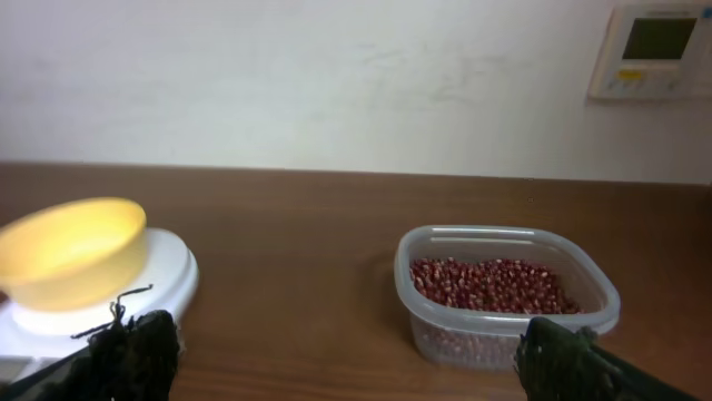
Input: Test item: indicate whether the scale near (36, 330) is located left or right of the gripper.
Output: Left.
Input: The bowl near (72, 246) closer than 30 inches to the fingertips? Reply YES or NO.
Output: YES.
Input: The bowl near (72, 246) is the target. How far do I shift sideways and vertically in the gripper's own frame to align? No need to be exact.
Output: 28 centimeters to the left, 12 centimeters down.
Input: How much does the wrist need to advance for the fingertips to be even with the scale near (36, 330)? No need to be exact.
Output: Approximately 14 centimeters.
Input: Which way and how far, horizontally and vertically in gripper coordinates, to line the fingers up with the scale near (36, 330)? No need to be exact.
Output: 25 centimeters to the left, 14 centimeters down.
